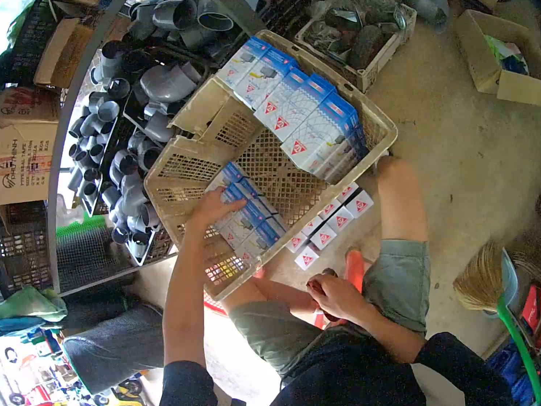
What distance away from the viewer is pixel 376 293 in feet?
1.247

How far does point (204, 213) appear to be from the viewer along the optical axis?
50.9cm

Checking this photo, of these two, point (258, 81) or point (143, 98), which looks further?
point (143, 98)

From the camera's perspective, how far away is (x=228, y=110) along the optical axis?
529 millimetres

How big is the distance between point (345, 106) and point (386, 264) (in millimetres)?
288

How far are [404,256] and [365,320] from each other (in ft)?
0.456

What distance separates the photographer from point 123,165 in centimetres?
81.7

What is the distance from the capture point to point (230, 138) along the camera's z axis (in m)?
0.624

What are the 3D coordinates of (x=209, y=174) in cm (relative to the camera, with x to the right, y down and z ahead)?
(-19.4, -9.2, 69.3)

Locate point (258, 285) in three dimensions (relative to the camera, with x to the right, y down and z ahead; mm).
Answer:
(-32, 240, 615)

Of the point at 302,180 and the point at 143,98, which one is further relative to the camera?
the point at 143,98

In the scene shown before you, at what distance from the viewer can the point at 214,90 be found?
46.5cm

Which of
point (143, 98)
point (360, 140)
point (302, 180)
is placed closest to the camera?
point (360, 140)

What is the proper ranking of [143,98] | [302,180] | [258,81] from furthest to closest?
[143,98] → [302,180] → [258,81]

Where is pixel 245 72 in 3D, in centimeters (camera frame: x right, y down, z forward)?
(-4.6, -25.5, 38.0)

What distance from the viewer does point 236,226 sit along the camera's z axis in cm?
57.3

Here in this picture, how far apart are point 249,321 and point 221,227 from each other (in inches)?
10.34

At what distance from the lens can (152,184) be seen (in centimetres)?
51.6

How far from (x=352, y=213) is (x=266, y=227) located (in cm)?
34.0

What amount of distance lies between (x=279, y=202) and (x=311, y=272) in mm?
441

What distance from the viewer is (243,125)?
62.1 centimetres

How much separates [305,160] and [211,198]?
0.963ft
